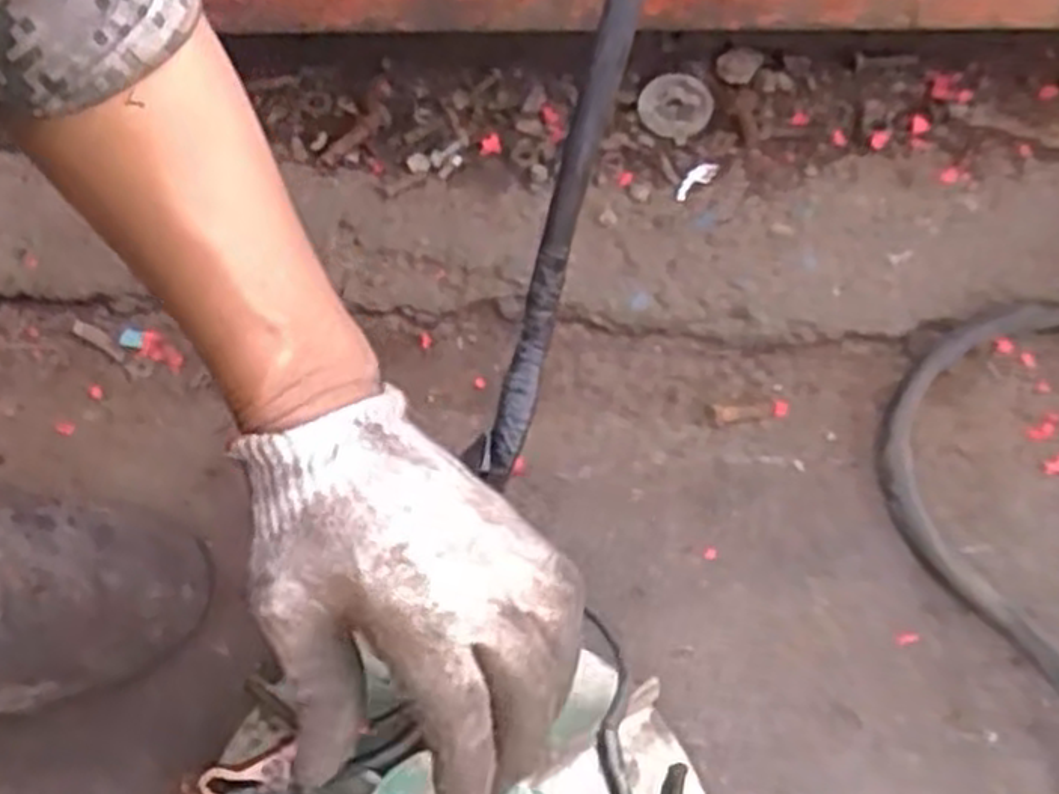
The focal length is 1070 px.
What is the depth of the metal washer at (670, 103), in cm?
65.2
